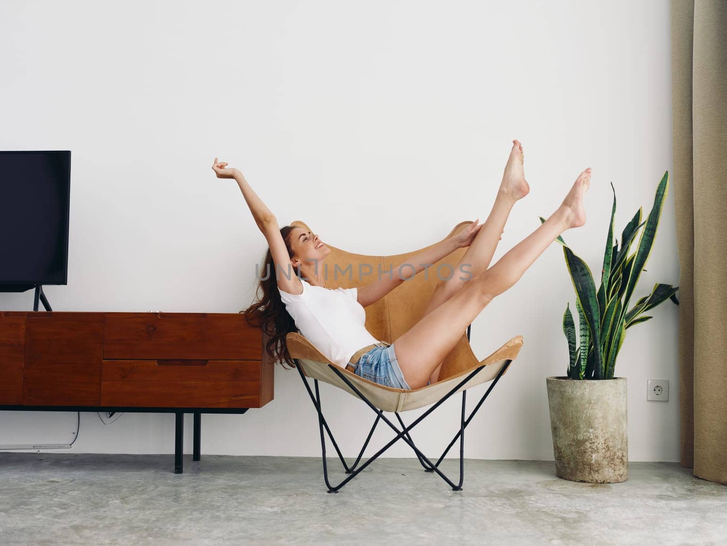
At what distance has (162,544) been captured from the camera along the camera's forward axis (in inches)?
57.9

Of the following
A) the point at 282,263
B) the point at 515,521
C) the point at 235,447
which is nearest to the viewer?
the point at 515,521

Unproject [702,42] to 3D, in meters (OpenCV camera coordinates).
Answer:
(1.36, -0.92, 2.32)

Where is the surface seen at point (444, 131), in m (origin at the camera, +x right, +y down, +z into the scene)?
(0.38, -0.66, 2.68)

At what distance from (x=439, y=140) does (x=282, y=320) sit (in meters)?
1.15

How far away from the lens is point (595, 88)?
2.66 metres

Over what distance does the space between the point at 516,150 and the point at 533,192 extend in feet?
2.08

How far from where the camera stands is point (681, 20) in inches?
101

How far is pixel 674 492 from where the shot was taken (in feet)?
6.60

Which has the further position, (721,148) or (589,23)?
(589,23)

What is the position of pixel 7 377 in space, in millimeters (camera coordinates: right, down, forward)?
(-1356, 396, 2195)

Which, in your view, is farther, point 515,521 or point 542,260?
point 542,260

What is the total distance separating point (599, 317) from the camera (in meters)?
2.23

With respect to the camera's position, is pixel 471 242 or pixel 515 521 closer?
pixel 515 521

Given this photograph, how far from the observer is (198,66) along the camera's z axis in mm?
2727

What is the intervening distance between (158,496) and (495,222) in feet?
4.88

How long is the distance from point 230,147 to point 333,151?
48 cm

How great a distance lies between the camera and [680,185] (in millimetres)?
2509

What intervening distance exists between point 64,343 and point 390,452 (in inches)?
55.3

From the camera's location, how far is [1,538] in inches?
59.3

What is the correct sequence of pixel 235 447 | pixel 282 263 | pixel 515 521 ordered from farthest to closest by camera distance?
pixel 235 447, pixel 282 263, pixel 515 521

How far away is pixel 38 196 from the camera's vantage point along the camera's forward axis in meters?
2.43

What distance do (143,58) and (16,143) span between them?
28.3 inches
